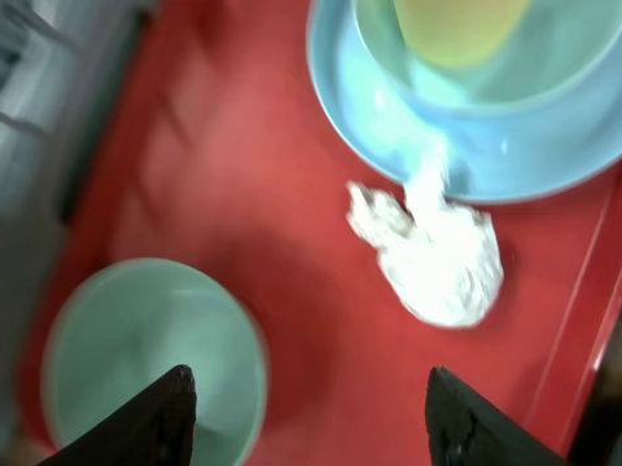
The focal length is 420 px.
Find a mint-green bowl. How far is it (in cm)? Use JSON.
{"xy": [150, 317], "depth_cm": 24.5}
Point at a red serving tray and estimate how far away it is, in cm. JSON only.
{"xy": [217, 194], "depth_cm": 26.0}
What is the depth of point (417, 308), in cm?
20.1
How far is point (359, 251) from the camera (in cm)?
23.7
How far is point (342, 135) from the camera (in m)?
0.228
